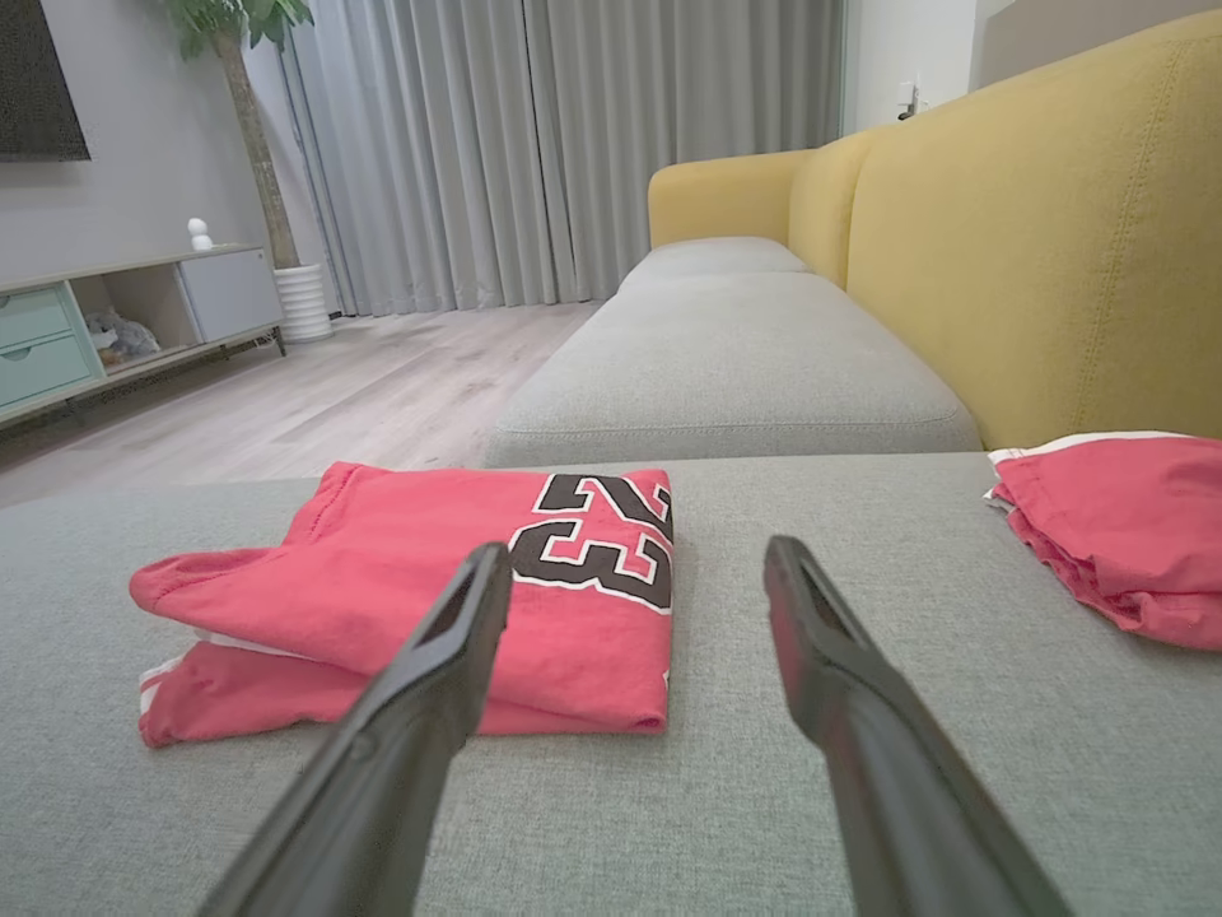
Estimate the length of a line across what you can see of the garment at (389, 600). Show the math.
Actual size ≈ 21.0 cm
Endpoints: (144, 607), (671, 593)
Size in the image = √((671 - 144)² + (607 - 593)²) = 527 px
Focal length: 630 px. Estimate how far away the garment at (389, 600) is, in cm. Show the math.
Depth = focal length × actual size / size in the image = 630 × 21.0 / 527 = 25.1 cm
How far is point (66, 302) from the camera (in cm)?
188.1
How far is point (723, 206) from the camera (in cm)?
263.4
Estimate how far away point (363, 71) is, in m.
3.262
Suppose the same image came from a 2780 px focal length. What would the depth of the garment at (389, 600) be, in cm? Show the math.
Depth = focal length × actual size / size in the image = 2780 × 21.0 / 527 = 110.8 cm
